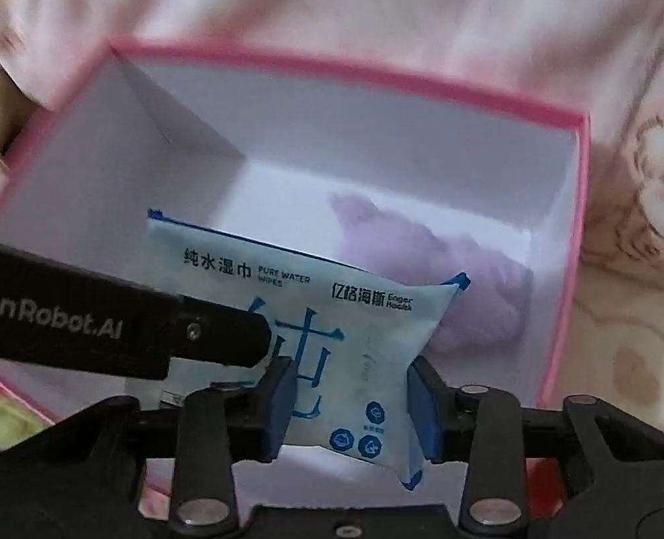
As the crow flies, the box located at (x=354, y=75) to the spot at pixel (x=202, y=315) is 16.6 cm.
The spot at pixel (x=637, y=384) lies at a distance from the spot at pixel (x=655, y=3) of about 18.6 cm.
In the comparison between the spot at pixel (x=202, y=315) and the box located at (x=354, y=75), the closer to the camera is the spot at pixel (x=202, y=315).
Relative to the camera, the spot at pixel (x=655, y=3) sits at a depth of 15.8 cm.
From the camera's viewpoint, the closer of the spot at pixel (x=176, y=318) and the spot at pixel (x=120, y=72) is the spot at pixel (x=176, y=318).
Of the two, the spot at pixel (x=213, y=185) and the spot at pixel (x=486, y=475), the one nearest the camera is the spot at pixel (x=486, y=475).
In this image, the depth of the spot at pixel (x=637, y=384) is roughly 21.7 cm.
